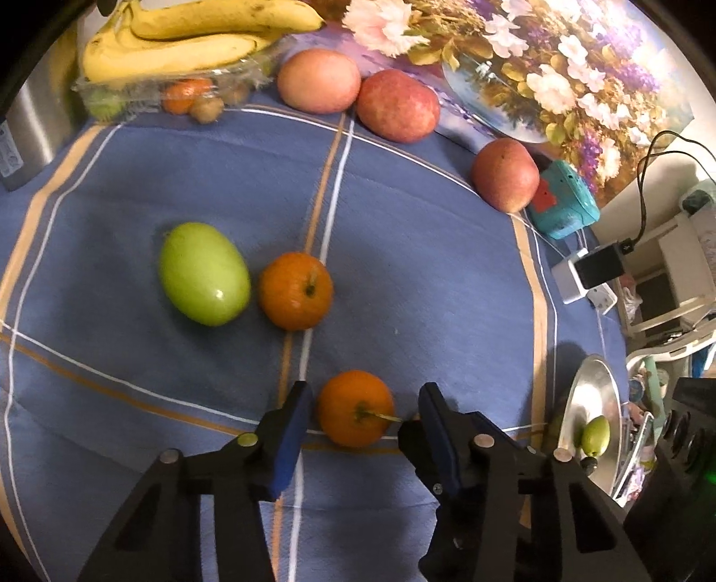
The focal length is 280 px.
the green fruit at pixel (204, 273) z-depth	0.099 m
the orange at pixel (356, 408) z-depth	0.111 m
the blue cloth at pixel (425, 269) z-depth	0.184 m
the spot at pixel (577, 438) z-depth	0.224 m
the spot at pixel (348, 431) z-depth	0.112 m
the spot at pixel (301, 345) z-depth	0.137 m
